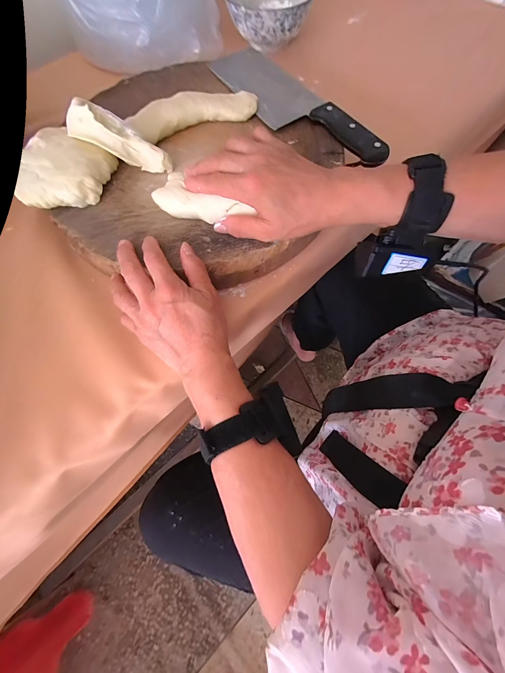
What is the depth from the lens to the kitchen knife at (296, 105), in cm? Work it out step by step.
Edge pixels: (219, 58), (375, 167)
Physical span across the line of sight ~ 23.7 cm
Apparent span = sqrt((375 - 219)**2 + (167 - 58)**2) = 190 px
Focal length ~ 270 px
Depth = focal length * physical span / apparent span = 270 * 23.7 / 190 = 33.7 cm
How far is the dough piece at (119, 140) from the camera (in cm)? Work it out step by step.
Edge pixels: (66, 113), (172, 165)
Physical span across the line of sight ~ 12.8 cm
Apparent span = sqrt((172 - 66)**2 + (165 - 113)**2) = 118 px
Depth = focal length * physical span / apparent span = 270 * 12.8 / 118 = 29.3 cm
